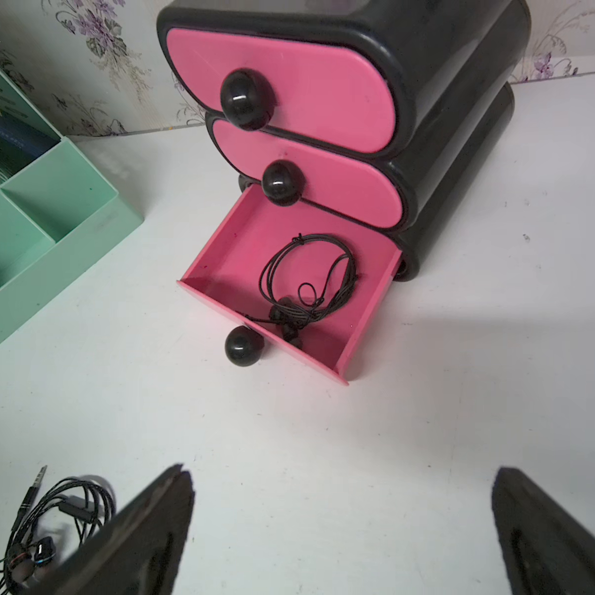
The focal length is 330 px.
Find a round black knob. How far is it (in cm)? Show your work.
Location: (248, 100)
Edges: (220, 99), (274, 99)
Apparent size = 274 - 220 = 54 px
True size ≈ 3.0 cm
Depth = focal length × true size / apparent size = 330 × 3.0 / 54 = 18.3 cm
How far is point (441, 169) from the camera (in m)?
0.220
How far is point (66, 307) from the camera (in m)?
0.368
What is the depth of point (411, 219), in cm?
21.4
